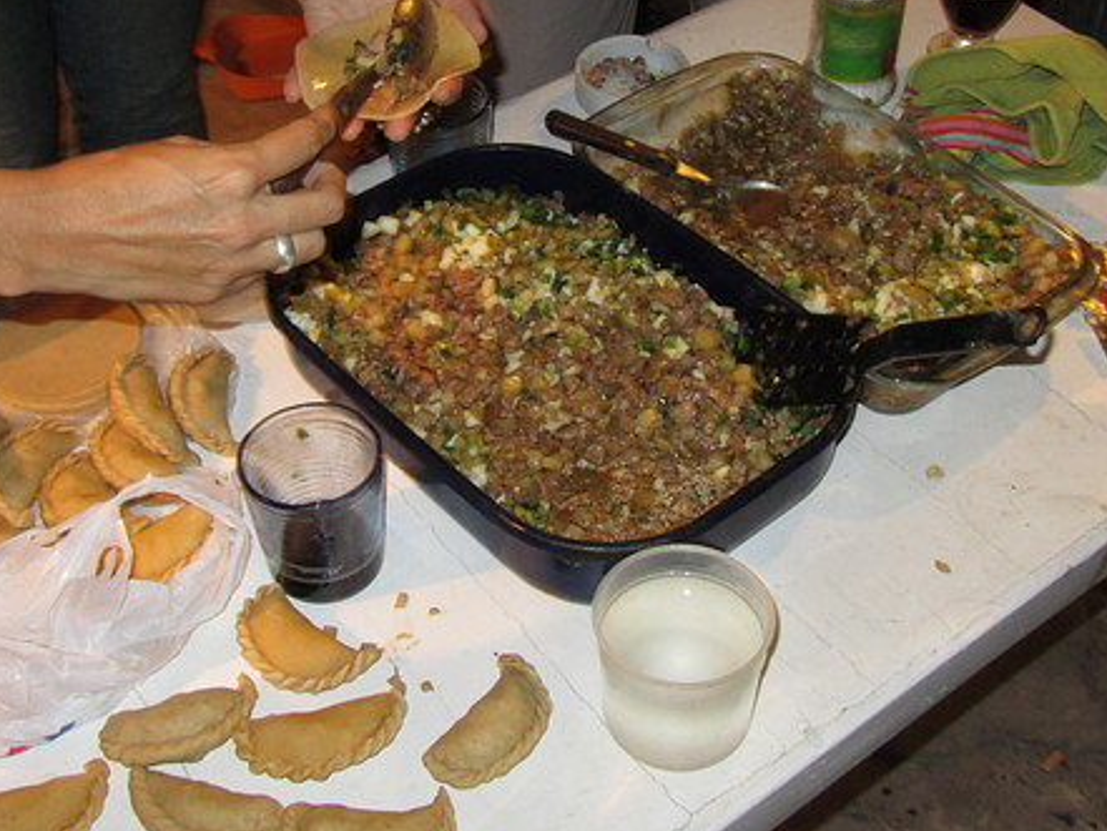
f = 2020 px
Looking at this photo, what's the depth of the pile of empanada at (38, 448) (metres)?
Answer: The camera is 1.25 meters from the pile of empanada at (38, 448).
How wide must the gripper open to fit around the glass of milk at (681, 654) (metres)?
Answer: The glass of milk at (681, 654): about 0.09 meters.
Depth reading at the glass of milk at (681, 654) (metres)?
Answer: It's about 1.11 meters away.
